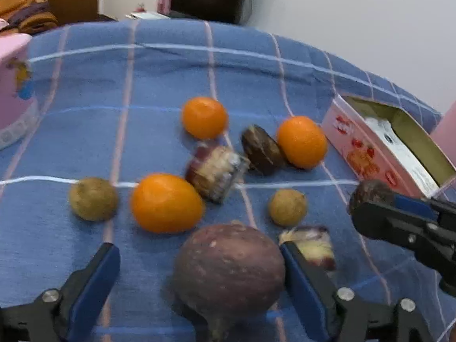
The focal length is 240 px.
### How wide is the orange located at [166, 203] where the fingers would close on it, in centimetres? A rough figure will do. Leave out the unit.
4

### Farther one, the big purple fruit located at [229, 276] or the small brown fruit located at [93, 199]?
small brown fruit

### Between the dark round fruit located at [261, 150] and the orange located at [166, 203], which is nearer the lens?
orange

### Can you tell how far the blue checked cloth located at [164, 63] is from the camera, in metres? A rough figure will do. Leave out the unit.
0.24

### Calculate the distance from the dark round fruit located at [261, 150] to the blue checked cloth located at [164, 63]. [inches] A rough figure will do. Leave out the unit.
6

